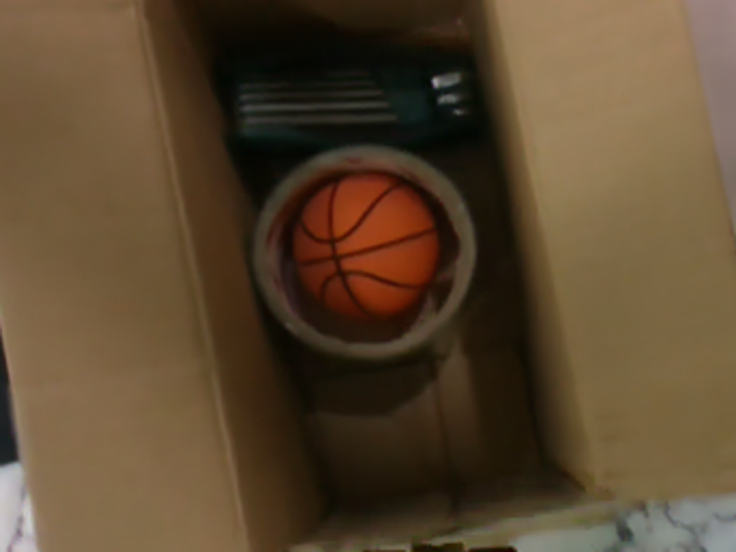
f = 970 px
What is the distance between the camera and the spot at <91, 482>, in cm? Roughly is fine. Depth: 28 centimetres.
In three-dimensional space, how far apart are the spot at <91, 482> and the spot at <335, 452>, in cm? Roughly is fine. It comes to 16 centimetres.
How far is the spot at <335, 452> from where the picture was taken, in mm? Roughly 427 millimetres.
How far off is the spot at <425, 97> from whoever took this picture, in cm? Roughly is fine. Depth: 42 centimetres.
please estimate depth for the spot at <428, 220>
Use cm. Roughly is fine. 39 centimetres.
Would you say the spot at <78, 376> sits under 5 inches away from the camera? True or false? False.
